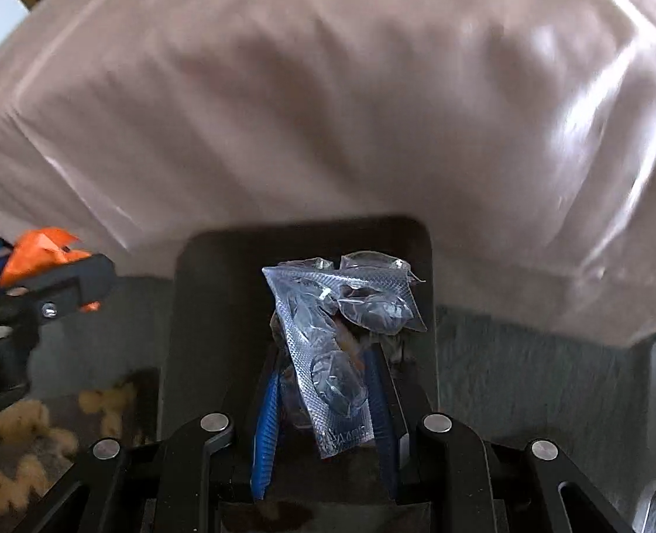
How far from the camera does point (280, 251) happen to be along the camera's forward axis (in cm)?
26.2

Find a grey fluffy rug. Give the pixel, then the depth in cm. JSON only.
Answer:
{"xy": [528, 369], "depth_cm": 39.0}

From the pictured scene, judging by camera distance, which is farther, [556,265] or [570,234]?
[556,265]

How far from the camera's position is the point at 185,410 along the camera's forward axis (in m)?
0.228

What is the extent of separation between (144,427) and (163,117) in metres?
0.406

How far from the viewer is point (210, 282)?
0.851 feet

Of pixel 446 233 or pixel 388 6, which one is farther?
pixel 446 233

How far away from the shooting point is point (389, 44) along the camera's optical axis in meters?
0.116

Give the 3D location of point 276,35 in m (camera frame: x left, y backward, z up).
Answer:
(0.020, -0.122, 0.093)

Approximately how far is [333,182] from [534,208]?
119mm

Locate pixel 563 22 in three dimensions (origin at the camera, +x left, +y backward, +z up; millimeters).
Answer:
(-92, -93, 94)

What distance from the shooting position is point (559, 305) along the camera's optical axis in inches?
10.01

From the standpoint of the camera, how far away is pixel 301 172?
0.682 feet

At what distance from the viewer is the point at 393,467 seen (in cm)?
6.8

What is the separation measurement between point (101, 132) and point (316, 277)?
0.610ft

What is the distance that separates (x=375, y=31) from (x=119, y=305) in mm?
561

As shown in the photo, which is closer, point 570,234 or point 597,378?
point 570,234

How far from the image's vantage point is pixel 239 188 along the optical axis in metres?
0.228

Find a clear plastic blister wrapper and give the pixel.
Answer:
[340,340]
